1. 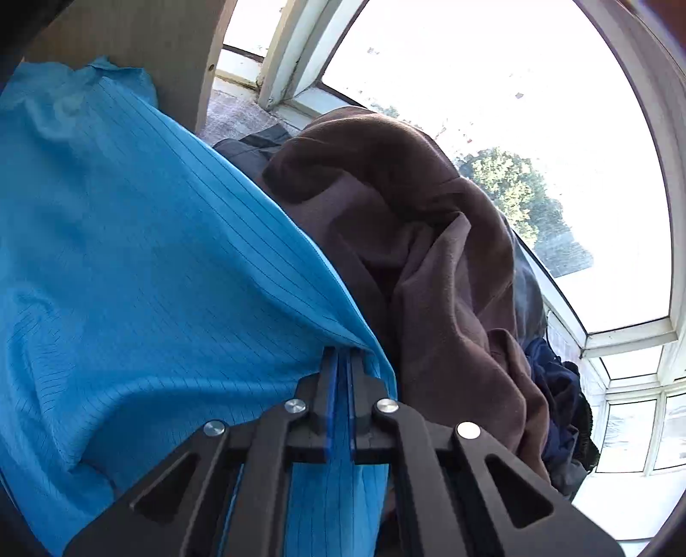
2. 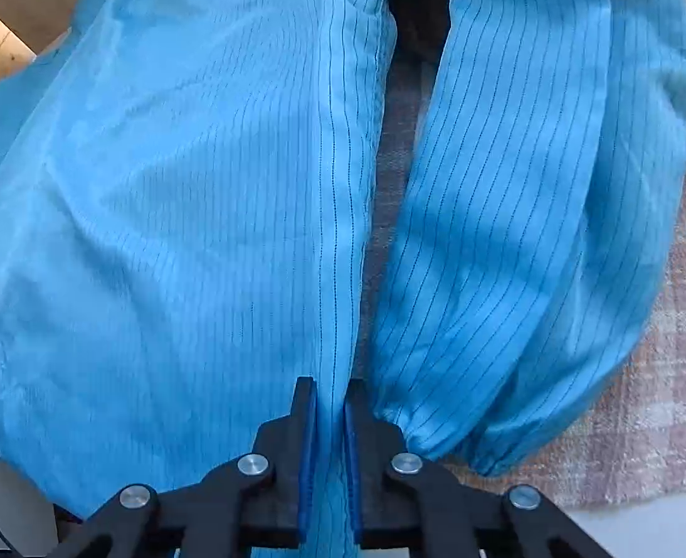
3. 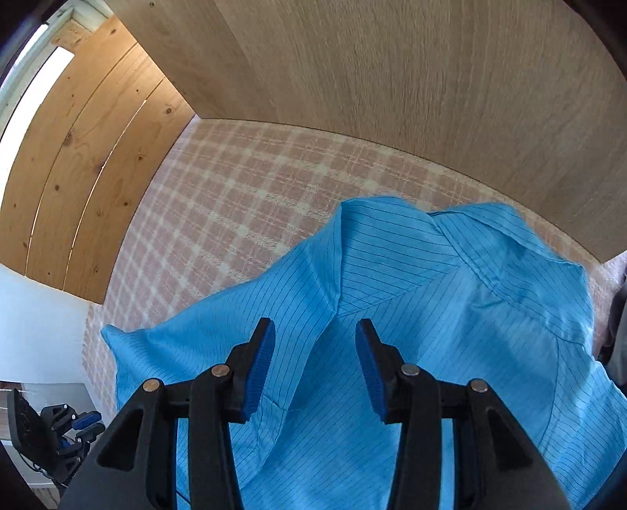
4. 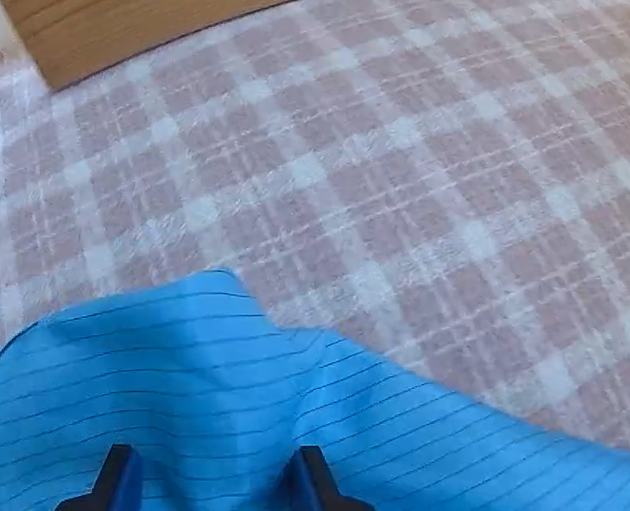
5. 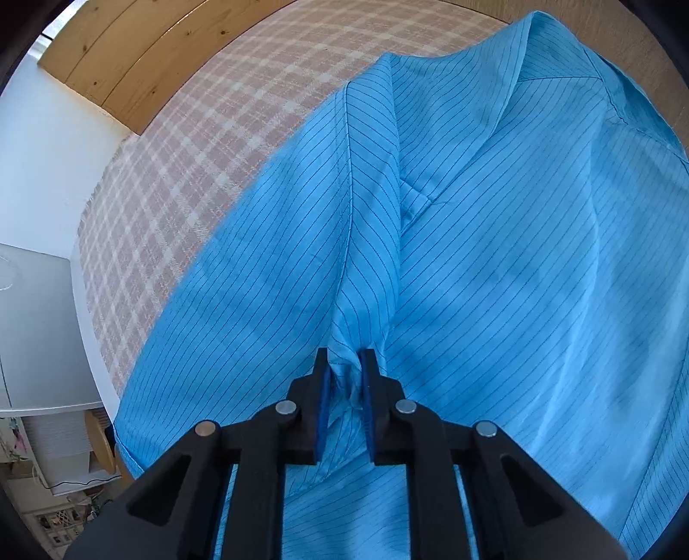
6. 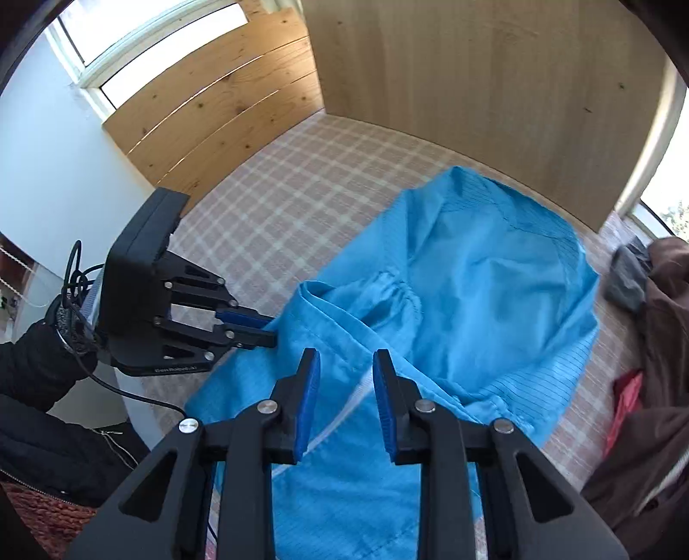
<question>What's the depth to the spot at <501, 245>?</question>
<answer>~24.9 cm</answer>
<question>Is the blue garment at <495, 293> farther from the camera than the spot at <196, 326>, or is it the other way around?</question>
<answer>the spot at <196, 326></answer>
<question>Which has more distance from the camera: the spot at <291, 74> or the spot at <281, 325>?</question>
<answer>the spot at <291, 74></answer>
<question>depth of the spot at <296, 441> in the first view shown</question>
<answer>~6.2 cm</answer>
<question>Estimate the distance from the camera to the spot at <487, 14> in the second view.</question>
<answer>~11.2 cm</answer>
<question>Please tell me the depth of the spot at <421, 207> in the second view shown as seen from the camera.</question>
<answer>~12.8 cm</answer>
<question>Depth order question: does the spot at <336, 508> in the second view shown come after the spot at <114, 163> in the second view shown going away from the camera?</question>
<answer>no</answer>
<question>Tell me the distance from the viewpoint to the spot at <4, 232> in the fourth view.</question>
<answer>~17.3 cm</answer>
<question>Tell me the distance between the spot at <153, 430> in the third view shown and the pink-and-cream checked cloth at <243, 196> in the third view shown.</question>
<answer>~23.0 cm</answer>
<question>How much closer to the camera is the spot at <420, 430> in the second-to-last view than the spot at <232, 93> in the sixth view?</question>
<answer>30.5 cm</answer>
